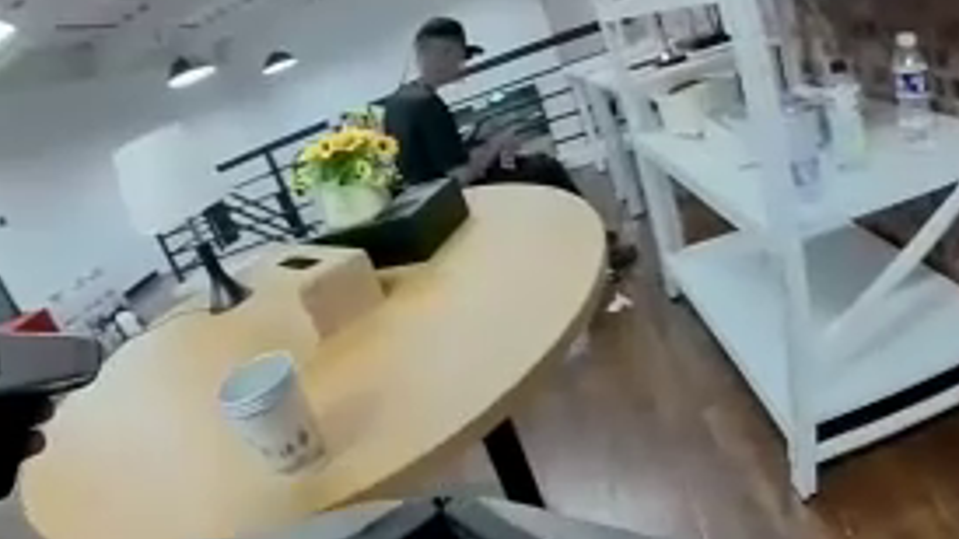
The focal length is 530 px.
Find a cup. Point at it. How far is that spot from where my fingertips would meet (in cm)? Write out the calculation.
Where the fingertips would meet: at (426, 500), depth ≈ 10.7 cm
Cup: at (260, 404), depth ≈ 39.0 cm
Ahead = object depth − fingertip depth = 39.0 − 10.7 = 28.3 cm
Right of the fingertips ≈ -14.7 cm
Down from the fingertips ≈ 6.7 cm
Distance = √(ahead² + right² + down²) = √(28.3² + (-14.7)² + 6.7²) = 32.6 cm
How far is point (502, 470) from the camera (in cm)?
100.6
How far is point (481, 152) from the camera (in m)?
1.799
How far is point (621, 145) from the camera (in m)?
2.418
